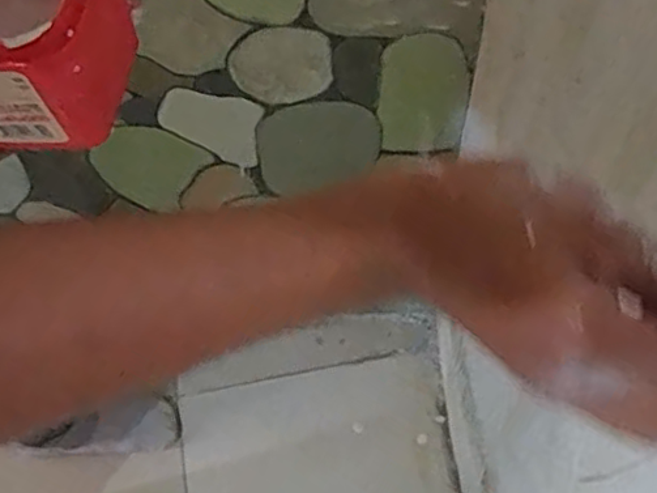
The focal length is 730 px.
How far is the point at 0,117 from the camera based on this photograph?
0.328 metres

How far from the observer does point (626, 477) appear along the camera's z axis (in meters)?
0.485

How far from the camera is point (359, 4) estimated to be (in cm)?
73.4

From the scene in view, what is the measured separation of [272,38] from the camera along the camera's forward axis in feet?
2.508

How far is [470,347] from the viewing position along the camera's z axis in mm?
967

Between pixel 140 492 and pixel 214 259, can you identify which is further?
pixel 140 492

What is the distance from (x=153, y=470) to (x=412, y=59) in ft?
2.655

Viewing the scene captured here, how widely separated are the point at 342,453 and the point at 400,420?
0.106m

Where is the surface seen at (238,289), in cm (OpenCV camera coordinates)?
(-3.2, 1.5, 26.1)

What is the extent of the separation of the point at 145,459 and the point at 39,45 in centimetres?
106.3

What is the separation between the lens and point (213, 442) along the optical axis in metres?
1.215

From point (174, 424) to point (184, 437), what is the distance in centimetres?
3.9

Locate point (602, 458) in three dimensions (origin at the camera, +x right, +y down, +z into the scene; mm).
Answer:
(188, 145, 517)

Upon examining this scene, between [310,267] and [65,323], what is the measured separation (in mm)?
89

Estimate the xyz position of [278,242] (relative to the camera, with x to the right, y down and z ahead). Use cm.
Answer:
(-1.8, -0.2, 26.0)

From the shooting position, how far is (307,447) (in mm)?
1201

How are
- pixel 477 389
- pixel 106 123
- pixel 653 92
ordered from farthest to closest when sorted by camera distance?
pixel 477 389
pixel 653 92
pixel 106 123

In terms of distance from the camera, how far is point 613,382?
0.744ft

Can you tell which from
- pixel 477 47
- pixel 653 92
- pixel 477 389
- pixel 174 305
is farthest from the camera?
pixel 477 389

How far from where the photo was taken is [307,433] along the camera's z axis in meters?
1.210

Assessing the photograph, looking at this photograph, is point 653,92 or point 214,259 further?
point 653,92

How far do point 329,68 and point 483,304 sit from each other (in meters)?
0.604
